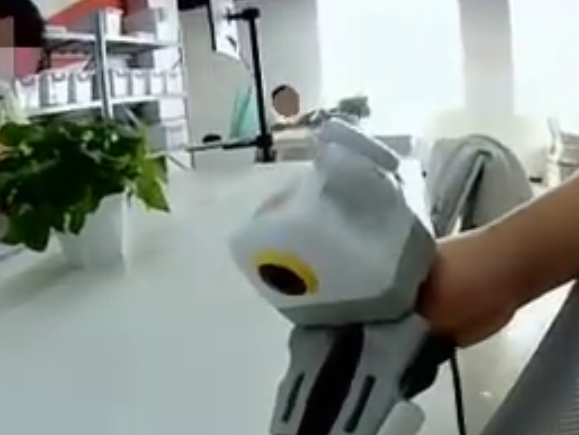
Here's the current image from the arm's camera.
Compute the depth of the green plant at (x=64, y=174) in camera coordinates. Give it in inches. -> I'd estimate 29.6 in.
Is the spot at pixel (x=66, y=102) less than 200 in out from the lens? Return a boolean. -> true
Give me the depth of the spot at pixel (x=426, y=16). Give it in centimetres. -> Around 509.7 cm.
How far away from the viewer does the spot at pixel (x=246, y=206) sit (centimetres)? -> The depth is 116.7 cm.
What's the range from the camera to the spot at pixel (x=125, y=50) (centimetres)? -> I'd estimate 413.8 cm.
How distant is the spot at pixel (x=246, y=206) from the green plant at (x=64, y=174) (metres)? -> Around 0.501 m.
